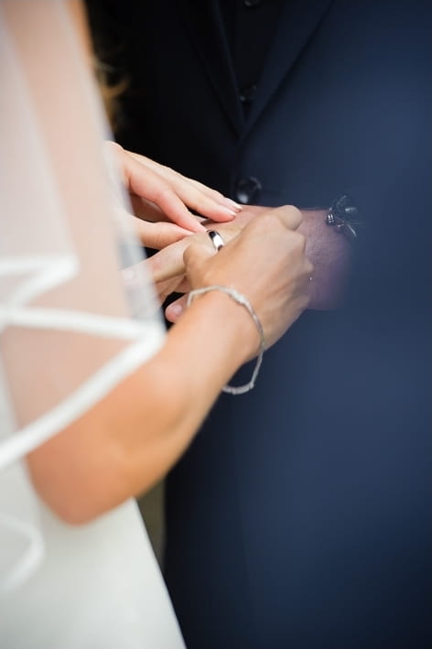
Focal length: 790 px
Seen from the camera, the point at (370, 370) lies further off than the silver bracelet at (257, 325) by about 14 centimetres.
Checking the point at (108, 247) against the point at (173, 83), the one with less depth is the point at (108, 247).
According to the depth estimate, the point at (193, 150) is 70 centimetres from the camera.
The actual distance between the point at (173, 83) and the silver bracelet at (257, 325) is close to 30 centimetres.
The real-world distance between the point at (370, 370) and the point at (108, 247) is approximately 31 centimetres.
